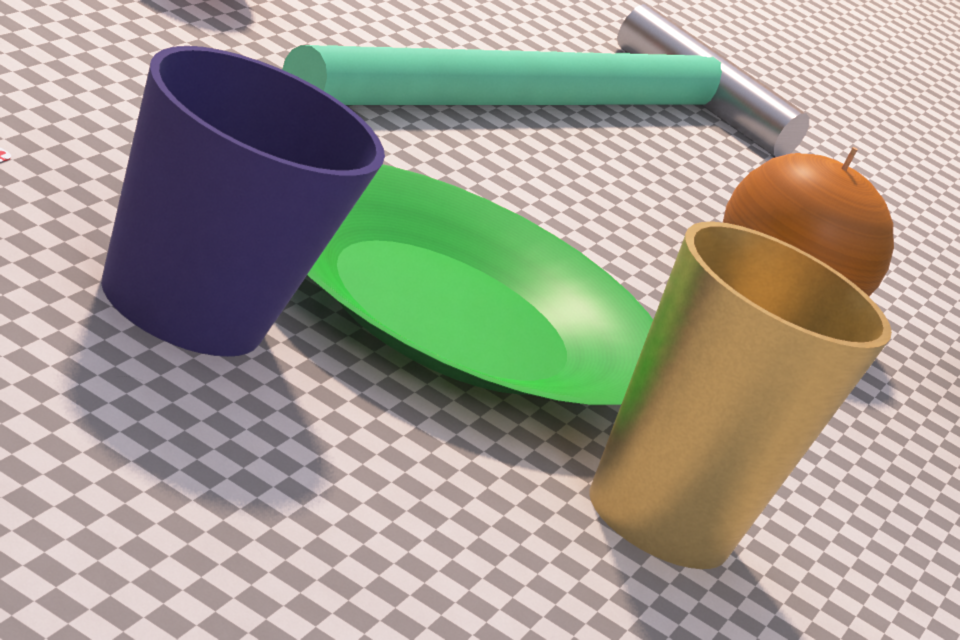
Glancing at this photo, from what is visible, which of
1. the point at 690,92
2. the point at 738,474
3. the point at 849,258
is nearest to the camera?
the point at 738,474

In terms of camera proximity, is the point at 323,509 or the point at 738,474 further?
the point at 738,474

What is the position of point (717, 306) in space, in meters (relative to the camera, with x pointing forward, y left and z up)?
(0.788, -0.074, 0.004)

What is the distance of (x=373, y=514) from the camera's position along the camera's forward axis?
76.9cm

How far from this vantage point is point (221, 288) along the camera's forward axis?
0.798m

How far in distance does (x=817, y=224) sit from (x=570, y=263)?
0.119 meters

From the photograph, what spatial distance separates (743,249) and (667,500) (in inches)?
3.55

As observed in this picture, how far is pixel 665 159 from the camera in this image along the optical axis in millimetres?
1192

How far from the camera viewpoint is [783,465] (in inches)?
32.05

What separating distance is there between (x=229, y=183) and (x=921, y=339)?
1.462ft

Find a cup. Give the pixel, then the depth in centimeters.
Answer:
(730,391), 79.3 centimeters

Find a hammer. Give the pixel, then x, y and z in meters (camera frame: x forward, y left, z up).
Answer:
(563, 78), at (1.167, -0.039, 0.112)

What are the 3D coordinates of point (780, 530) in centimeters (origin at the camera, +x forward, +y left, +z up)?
(88.5, -10.5, -7.4)

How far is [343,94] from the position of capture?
3.435 ft

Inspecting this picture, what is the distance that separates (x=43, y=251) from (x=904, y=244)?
0.538 metres

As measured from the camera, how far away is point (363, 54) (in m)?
1.056

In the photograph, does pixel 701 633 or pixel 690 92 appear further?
pixel 690 92

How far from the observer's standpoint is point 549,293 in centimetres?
96.2

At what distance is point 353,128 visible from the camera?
2.732 feet
